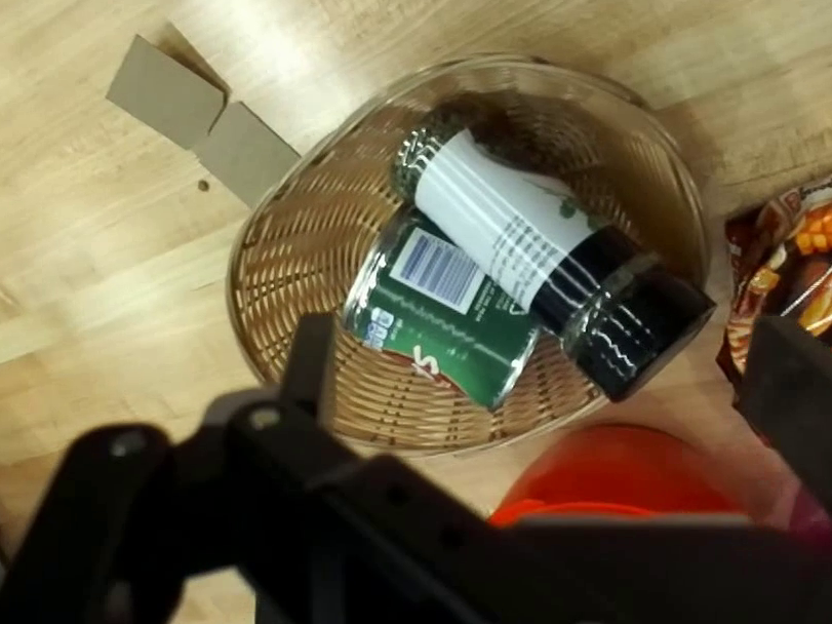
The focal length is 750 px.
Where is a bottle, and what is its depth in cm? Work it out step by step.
Location: (624, 313)
Edges: (421, 121), (670, 358)
Size in the image = √((670 - 421)² + (358 - 121)²) = 344 px
True size ≈ 12.5 cm
Distance = focal length × true size / size in the image = 750 × 12.5 / 344 = 27.3 cm
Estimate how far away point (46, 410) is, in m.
0.54
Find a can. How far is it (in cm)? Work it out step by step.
Location: (432, 313)
Edges: (364, 261), (525, 360)
Size in the image = √((525 - 364)² + (360 - 261)²) = 189 px
True size ≈ 7.5 cm
Distance = focal length × true size / size in the image = 750 × 7.5 / 189 = 29.8 cm
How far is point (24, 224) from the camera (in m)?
0.45
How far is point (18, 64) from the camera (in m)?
0.40
